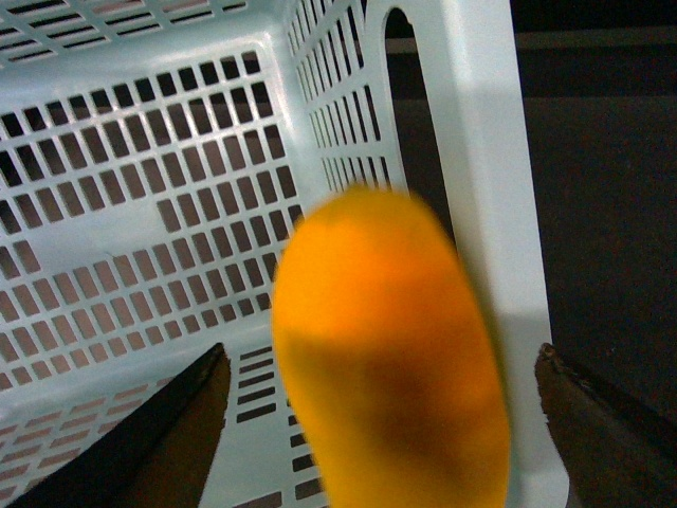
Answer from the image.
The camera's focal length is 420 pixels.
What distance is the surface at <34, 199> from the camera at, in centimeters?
About 28.1 cm.
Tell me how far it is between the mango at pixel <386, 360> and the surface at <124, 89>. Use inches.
About 10.4 in.
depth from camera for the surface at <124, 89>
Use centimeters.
About 27.5 cm.
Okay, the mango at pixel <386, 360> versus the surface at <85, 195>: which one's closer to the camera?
The mango at pixel <386, 360>.
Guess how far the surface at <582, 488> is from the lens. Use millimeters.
About 86 mm.
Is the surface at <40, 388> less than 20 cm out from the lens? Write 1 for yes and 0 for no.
0
